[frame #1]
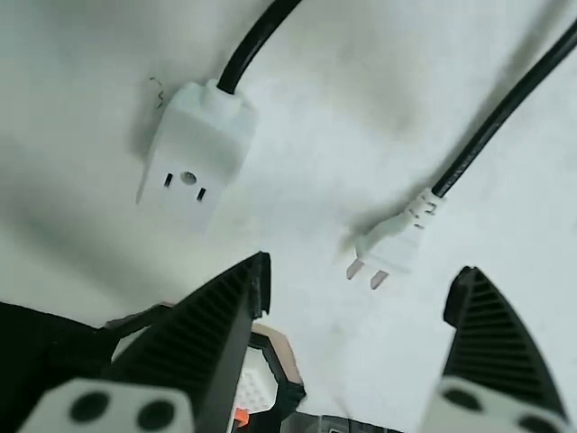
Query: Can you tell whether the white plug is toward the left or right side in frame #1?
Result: Left
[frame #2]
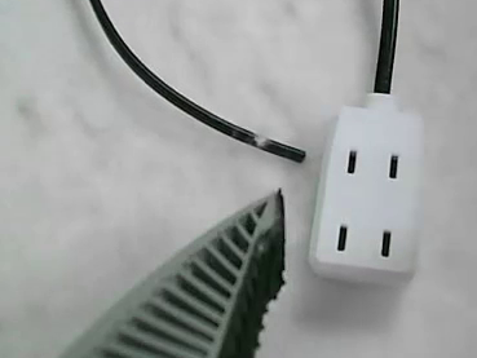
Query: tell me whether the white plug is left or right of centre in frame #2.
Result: Right
